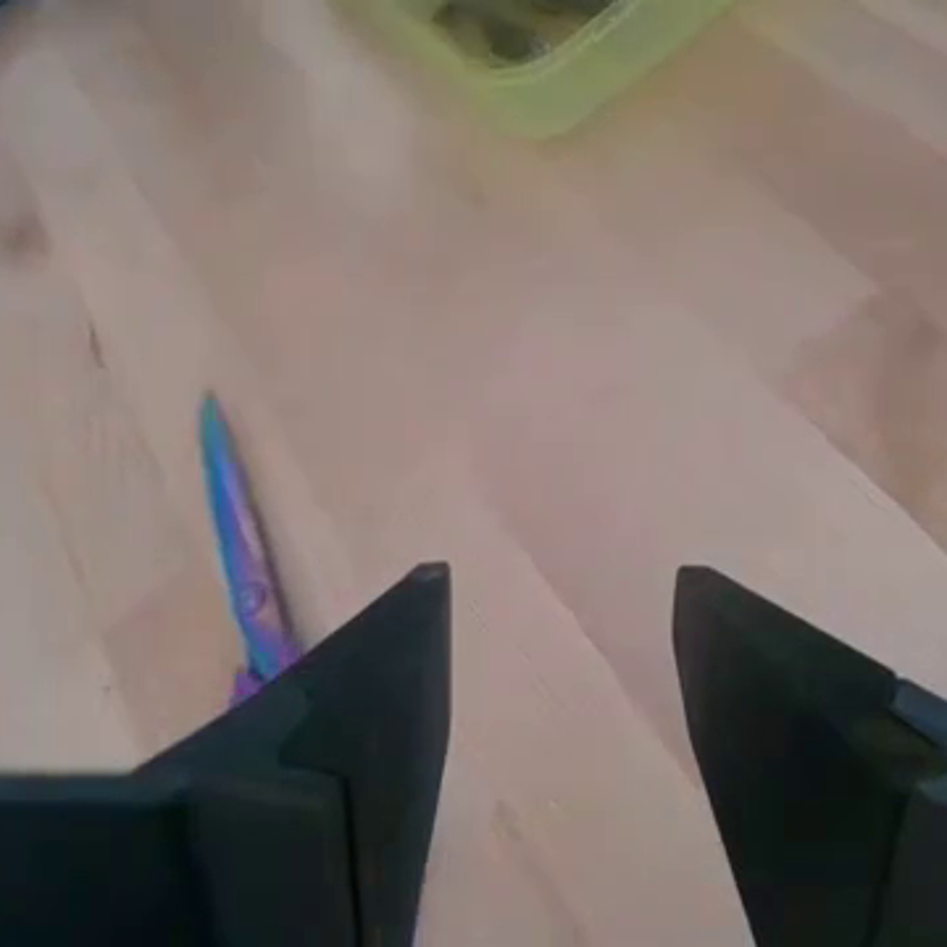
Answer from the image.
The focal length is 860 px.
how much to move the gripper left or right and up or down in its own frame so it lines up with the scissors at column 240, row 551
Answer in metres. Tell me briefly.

Shift 0.096 m left and 0.074 m down.

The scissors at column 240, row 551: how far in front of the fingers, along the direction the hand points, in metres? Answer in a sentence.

The along-axis distance from the fingertips to the scissors at column 240, row 551 works out to 0.169 m.

